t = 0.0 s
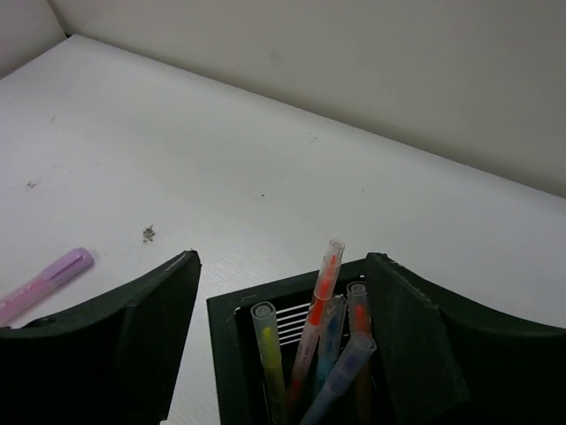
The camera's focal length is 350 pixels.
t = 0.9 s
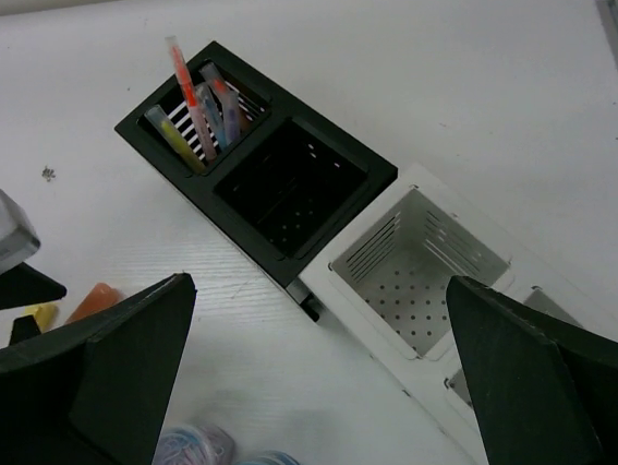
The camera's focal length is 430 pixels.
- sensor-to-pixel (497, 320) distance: 10.6 centimetres
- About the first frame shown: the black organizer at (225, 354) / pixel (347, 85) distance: 34.9 centimetres
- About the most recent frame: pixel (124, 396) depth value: 10.2 centimetres
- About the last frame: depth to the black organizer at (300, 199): 38.8 centimetres
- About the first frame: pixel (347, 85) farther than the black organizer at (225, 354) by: 24.3 centimetres
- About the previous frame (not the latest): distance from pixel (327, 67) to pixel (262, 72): 10.8 centimetres
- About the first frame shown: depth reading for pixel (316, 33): 39.0 centimetres
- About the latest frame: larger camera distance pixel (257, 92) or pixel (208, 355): pixel (208, 355)
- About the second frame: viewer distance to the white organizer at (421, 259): 35.6 centimetres
